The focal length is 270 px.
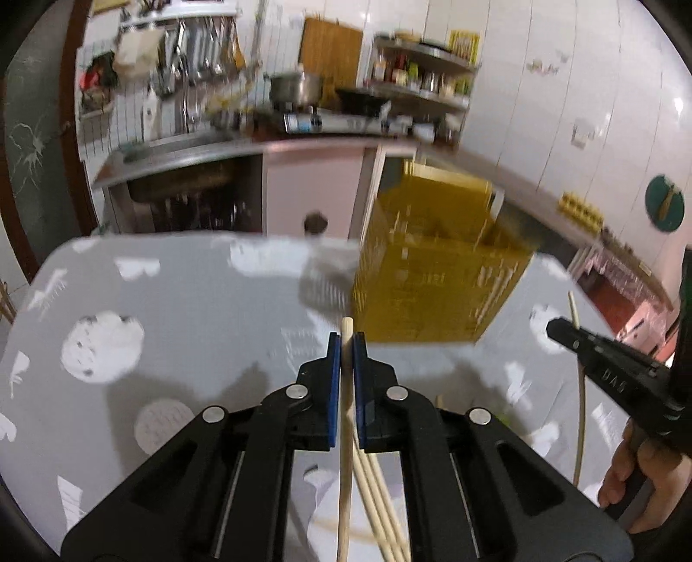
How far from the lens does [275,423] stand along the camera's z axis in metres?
0.061

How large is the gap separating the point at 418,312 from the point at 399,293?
3.4 centimetres

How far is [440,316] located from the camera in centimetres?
25.0

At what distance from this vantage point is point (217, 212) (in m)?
1.244

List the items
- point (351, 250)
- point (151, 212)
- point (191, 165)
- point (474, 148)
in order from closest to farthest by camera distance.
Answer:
point (351, 250), point (191, 165), point (151, 212), point (474, 148)

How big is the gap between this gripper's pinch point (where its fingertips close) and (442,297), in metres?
0.135

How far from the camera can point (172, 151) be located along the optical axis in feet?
2.351

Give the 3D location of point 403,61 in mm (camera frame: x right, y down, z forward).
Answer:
(379, -1412, 1320)

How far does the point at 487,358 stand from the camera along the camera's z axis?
26.9cm

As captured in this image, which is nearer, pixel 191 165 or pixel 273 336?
pixel 273 336

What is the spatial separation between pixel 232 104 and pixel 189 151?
571mm

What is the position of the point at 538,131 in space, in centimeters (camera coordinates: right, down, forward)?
(121.7, -90.9, 118.0)

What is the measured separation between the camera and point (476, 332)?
27.5 centimetres

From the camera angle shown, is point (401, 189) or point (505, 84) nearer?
point (401, 189)

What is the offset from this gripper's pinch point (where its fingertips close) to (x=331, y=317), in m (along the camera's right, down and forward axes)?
(-0.015, 0.010, 0.152)

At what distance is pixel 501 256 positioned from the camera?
0.205 meters

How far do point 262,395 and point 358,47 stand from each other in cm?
187.9

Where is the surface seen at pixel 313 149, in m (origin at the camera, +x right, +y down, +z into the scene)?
(-0.132, -0.515, 1.007)

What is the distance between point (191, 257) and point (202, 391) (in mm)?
189

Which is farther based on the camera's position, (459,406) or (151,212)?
(151,212)

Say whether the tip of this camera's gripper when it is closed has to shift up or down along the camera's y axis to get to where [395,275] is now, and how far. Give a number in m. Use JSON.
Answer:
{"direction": "up", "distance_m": 0.034}

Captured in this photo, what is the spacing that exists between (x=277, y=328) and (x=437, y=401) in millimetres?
171

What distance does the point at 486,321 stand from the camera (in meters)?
0.264

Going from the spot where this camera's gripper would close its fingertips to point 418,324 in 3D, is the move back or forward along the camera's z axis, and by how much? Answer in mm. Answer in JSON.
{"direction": "forward", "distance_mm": 124}

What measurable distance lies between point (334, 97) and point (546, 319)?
4.945 ft

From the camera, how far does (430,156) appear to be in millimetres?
1308

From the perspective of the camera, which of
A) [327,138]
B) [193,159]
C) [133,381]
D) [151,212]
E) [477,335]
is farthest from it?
[151,212]
